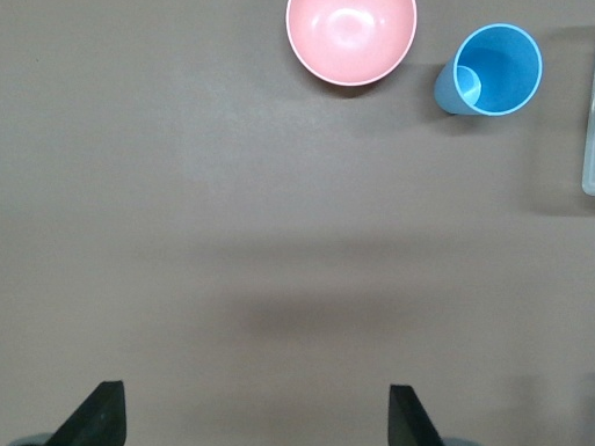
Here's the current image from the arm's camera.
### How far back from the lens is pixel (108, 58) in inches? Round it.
20 inches

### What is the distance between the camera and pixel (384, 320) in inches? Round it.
22 inches

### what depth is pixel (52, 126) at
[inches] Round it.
21 inches

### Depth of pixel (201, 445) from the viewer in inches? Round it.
23 inches

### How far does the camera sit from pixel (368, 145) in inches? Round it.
21 inches

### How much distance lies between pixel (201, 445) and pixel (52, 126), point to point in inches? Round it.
17 inches

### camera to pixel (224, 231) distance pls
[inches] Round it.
21 inches

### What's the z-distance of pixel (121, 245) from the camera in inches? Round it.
21 inches

